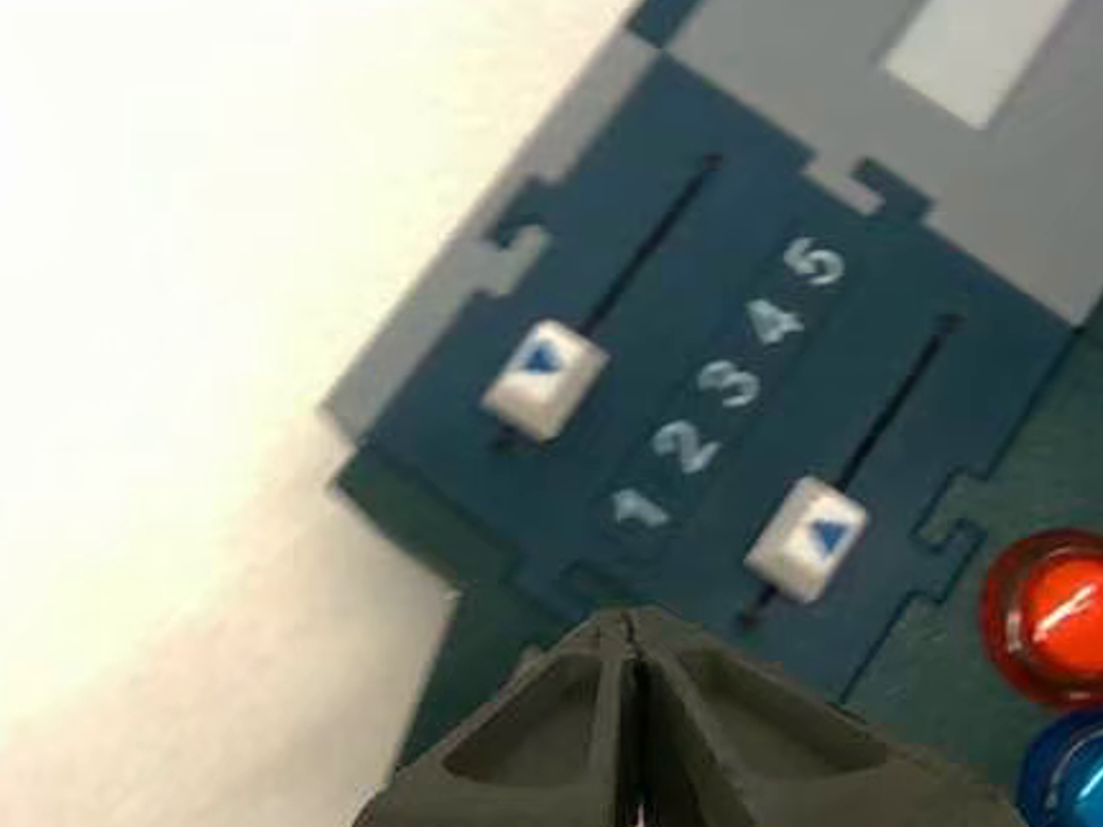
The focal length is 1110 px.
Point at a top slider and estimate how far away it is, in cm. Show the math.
Position in the image: (542, 379)
Edge pixels: (512, 426), (578, 335)
Size in the image = sqrt((578 - 512)^2 + (426 - 335)^2) = 112 px
Actual size: about 2.0 cm
Distance from the camera = focal length * actual size / size in the image = 1110 * 2.0 / 112 = 19.8 cm
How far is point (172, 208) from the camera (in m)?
0.30
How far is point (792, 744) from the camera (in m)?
0.09
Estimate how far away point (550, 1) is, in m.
0.32
